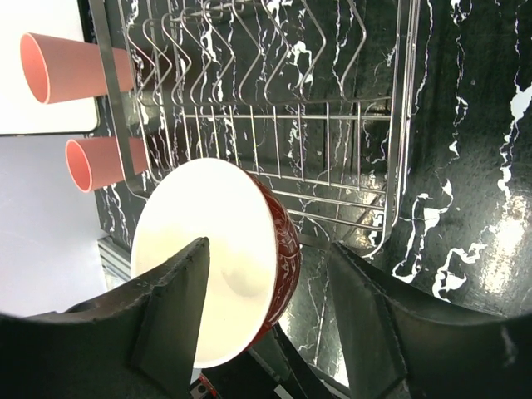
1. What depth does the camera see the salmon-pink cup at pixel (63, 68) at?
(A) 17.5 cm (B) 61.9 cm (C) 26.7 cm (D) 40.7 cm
D
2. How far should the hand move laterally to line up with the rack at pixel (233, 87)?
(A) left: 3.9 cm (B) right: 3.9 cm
A
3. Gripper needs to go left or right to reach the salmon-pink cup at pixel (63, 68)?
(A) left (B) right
A
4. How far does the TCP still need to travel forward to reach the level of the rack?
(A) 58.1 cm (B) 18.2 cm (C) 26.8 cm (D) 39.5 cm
C
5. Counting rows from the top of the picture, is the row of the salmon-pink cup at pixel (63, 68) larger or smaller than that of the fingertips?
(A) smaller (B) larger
A
